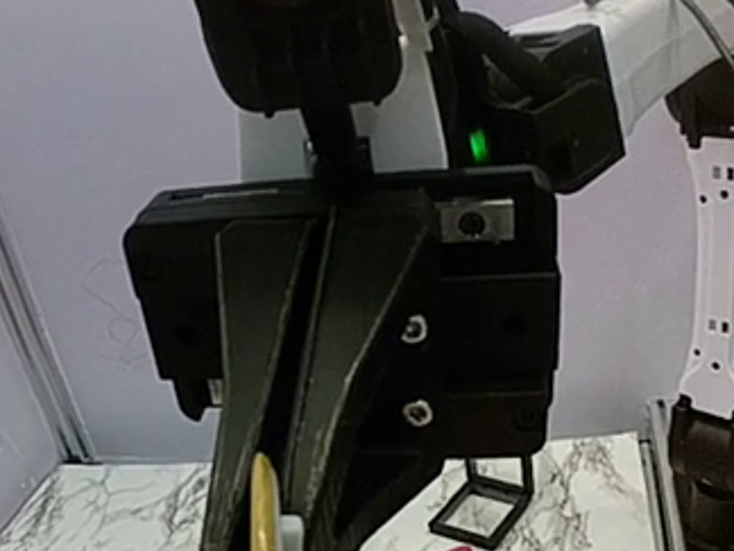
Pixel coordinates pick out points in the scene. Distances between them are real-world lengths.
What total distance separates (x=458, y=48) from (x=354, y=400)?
16.1cm

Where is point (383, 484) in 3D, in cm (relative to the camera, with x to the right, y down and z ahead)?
(0.4, 4.4, 15.8)

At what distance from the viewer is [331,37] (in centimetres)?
13.9

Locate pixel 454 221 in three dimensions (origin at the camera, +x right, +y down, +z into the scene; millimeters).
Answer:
(20, -12, 176)

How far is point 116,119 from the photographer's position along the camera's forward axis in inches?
30.76

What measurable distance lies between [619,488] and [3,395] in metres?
0.711

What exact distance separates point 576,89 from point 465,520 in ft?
1.646

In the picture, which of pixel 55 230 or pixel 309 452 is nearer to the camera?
pixel 309 452

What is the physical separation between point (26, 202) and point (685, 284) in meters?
0.743

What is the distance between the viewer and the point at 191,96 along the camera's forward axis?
2.475 feet

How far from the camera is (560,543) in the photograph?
2.041 feet

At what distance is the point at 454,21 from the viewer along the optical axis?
9.84 inches

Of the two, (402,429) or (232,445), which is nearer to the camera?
(232,445)

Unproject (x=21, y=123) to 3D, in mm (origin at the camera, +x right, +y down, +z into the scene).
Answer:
(-394, -178, 805)

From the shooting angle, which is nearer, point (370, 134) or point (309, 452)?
point (309, 452)

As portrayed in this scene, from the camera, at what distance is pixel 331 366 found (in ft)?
0.433

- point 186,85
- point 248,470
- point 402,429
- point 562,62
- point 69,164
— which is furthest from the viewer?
point 69,164

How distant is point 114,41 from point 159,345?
65.4cm

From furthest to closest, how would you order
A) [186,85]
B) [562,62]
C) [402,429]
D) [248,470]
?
[186,85], [562,62], [402,429], [248,470]

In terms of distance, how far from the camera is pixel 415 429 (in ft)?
0.551

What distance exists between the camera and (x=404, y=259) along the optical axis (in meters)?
0.148

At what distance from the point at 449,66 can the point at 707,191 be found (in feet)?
0.991

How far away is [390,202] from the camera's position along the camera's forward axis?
0.163 metres
